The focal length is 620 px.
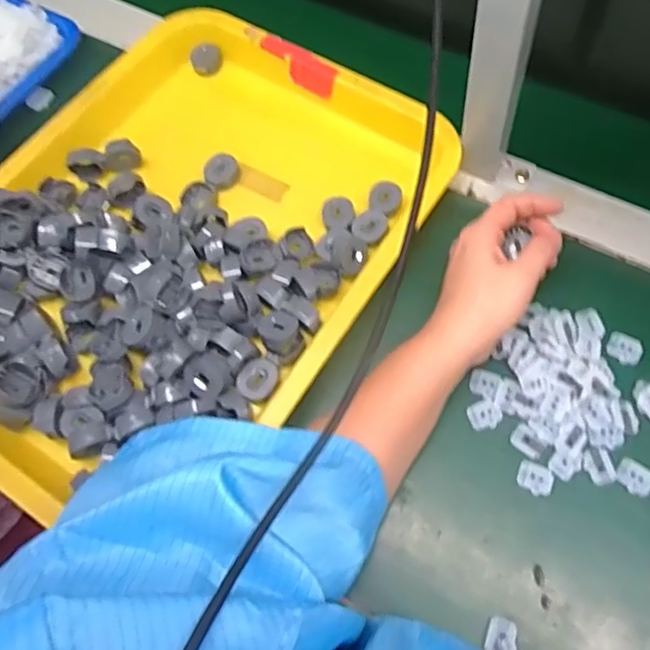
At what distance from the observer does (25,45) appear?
546 mm

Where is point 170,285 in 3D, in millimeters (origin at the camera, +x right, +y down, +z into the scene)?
(-104, -28, 432)

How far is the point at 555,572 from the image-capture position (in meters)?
0.382

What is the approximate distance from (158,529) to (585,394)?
269mm

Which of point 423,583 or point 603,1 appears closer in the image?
point 423,583

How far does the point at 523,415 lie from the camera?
408 mm

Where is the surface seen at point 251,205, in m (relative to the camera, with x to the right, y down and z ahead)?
(-0.058, -0.097, 0.495)

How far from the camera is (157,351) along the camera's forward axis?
432mm

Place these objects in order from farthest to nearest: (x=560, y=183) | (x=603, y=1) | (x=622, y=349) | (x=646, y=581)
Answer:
(x=603, y=1)
(x=560, y=183)
(x=622, y=349)
(x=646, y=581)

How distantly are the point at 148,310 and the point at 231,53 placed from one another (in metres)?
0.271

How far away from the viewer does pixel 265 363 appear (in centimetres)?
43.6

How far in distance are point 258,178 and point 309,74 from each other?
10.2cm

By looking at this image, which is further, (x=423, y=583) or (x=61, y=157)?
(x=61, y=157)

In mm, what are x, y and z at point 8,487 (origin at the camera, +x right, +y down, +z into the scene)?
(-200, 101, 430)

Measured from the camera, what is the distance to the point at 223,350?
1.416ft

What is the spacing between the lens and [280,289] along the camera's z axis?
44.8cm

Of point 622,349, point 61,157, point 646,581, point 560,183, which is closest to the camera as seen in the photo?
point 646,581

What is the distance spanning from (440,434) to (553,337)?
0.103 m

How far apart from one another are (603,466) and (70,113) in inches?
19.26

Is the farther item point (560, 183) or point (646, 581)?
point (560, 183)

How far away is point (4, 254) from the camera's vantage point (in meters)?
0.465

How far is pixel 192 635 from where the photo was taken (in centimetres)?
26.7

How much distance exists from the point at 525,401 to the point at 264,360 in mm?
179
